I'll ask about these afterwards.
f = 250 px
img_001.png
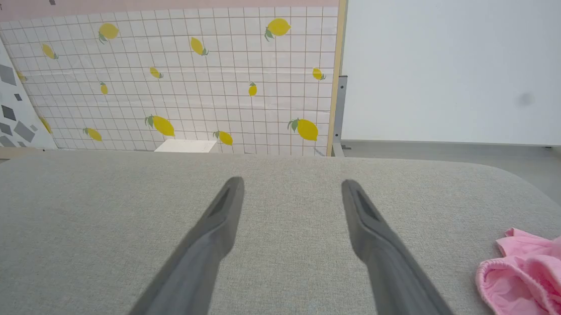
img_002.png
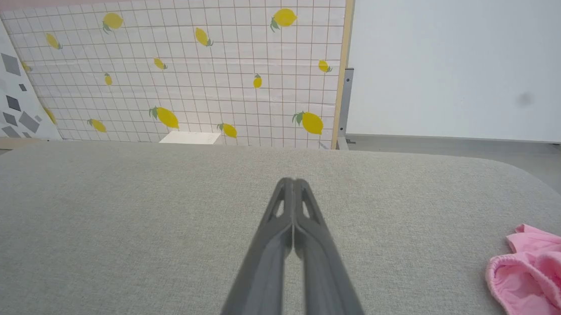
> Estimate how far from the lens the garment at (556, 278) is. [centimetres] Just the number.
19.9
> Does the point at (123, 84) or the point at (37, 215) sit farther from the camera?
point at (123, 84)
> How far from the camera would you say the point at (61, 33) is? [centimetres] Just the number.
82.3
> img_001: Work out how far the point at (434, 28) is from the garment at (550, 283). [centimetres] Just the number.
87.8
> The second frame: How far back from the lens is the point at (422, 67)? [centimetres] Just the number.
88.2
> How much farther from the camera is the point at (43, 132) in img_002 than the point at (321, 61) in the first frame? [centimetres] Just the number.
28.8
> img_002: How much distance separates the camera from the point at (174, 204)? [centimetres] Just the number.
31.1
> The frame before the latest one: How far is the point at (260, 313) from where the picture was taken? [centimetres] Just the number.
21.5
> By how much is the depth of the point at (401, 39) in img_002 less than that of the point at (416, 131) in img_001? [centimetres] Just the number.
16.4
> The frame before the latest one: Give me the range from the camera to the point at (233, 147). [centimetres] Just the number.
95.2
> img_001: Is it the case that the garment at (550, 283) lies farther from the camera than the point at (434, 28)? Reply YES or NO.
NO.
